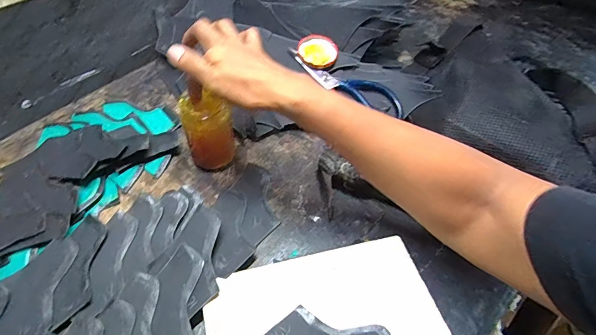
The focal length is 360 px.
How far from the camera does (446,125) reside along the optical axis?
50.4 centimetres

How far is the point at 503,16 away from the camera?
29.53 inches

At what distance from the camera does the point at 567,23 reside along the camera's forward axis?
738 millimetres

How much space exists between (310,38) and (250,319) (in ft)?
1.348

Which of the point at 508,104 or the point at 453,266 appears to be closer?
the point at 453,266

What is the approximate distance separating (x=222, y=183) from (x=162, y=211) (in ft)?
0.285

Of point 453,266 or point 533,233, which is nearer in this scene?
point 533,233

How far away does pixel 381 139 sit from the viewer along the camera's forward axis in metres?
0.335

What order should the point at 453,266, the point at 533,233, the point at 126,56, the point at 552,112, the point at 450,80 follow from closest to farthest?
the point at 533,233
the point at 453,266
the point at 552,112
the point at 450,80
the point at 126,56

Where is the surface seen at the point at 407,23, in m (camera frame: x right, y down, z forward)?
(0.216, -0.292, 0.746)

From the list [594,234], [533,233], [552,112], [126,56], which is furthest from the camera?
[126,56]

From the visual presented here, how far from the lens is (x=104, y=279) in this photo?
1.234ft

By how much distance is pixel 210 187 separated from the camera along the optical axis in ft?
1.562

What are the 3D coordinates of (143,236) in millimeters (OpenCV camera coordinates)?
(-179, 79, 406)

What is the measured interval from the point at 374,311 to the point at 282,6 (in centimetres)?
47.7

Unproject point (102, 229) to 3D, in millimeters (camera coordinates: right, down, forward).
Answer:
(-226, 71, 404)

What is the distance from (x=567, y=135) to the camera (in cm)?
44.9

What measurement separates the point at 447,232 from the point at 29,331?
0.414m

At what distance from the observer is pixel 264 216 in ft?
1.468

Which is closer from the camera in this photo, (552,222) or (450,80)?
(552,222)

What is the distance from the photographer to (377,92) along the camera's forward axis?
551mm

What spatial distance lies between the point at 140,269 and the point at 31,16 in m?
0.406

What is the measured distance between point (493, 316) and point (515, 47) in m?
0.503
